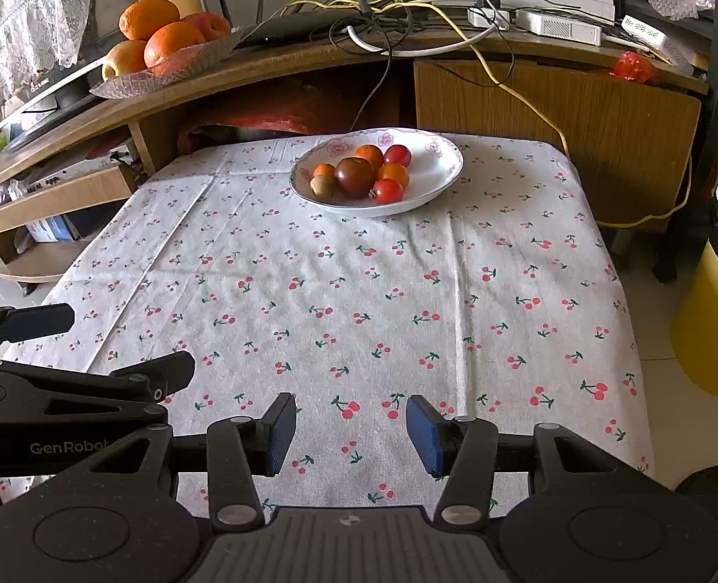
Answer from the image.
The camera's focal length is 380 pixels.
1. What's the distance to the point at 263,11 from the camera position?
0.595m
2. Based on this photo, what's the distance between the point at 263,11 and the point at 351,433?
0.770m
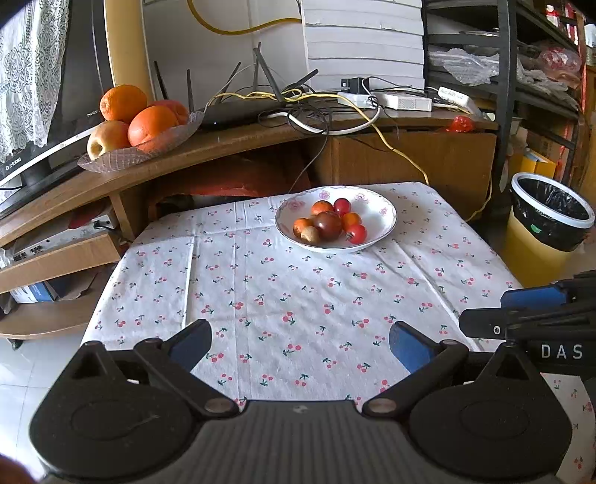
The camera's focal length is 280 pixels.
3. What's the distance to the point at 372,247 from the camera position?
0.393m
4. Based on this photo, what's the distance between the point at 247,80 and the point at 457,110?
0.596m
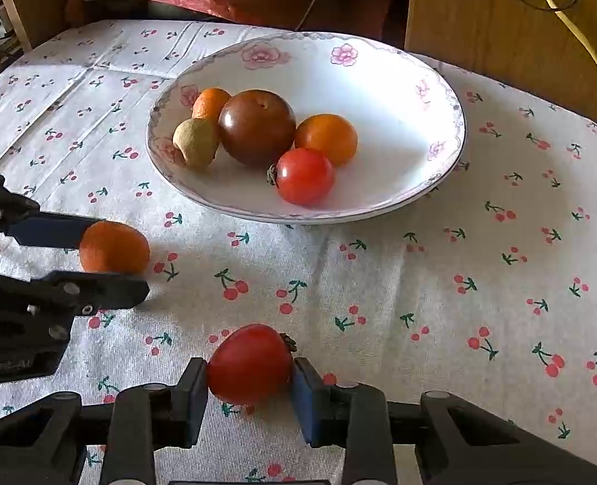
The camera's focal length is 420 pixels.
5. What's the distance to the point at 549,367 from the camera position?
0.161m
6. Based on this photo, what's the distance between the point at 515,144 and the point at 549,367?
0.151m
